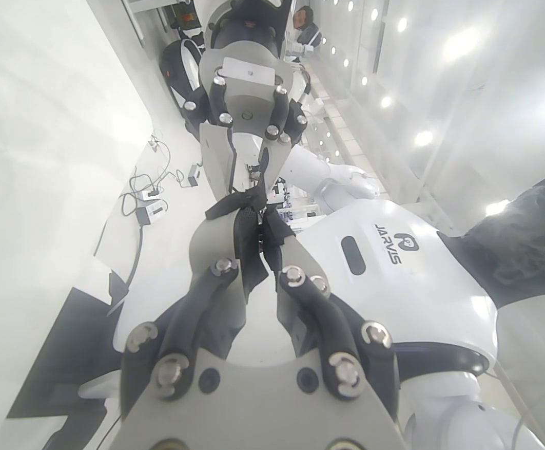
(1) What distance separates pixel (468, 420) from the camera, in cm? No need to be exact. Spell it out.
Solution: twenty-seven centimetres
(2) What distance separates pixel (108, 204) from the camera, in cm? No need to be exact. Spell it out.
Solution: forty-nine centimetres
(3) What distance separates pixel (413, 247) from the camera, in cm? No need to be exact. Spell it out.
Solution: thirty-five centimetres
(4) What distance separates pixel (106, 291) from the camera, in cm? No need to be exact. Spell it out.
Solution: eighty-one centimetres
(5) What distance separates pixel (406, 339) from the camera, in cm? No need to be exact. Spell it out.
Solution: thirty centimetres
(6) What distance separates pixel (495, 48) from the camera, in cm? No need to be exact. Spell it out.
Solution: three hundred nineteen centimetres
